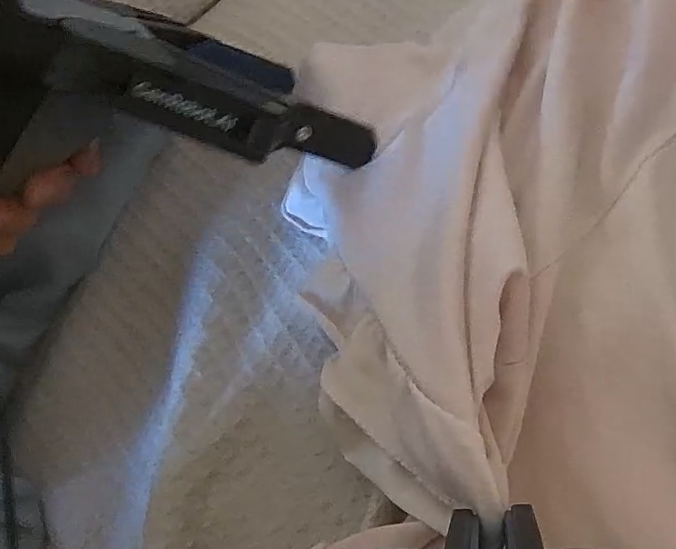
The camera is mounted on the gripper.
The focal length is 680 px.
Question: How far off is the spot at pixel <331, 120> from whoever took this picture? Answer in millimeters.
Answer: Maybe 213 millimeters.

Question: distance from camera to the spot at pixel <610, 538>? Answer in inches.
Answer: I'd estimate 5.7 inches.

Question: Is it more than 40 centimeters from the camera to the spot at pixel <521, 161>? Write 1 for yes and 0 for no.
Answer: 0

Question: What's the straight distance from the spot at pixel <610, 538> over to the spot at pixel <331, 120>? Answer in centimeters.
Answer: Best guess: 14.7 centimeters.

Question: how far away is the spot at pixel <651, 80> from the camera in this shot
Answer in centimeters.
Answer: About 20.6 centimeters from the camera.

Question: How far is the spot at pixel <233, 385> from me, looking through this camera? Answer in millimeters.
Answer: Somewhere near 251 millimeters.

